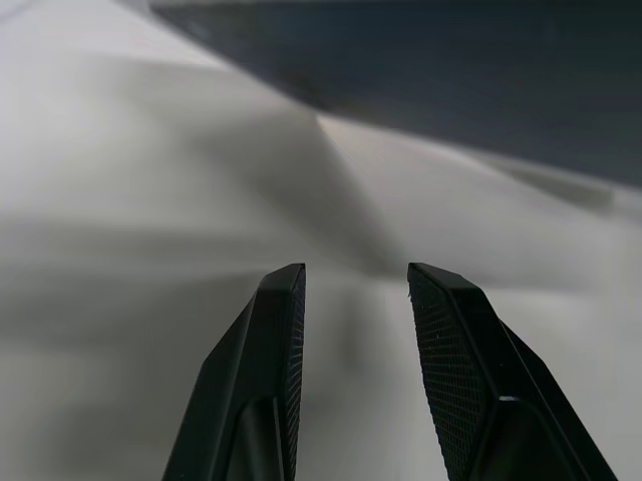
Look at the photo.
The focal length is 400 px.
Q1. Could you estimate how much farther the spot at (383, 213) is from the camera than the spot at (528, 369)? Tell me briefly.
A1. About 8.0 cm.

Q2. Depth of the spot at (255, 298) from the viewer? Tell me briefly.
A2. 7.5 cm or so.

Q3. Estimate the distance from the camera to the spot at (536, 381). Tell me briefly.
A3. Approximately 6.2 cm.

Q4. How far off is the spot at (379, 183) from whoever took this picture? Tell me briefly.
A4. I'd estimate 15.2 cm.

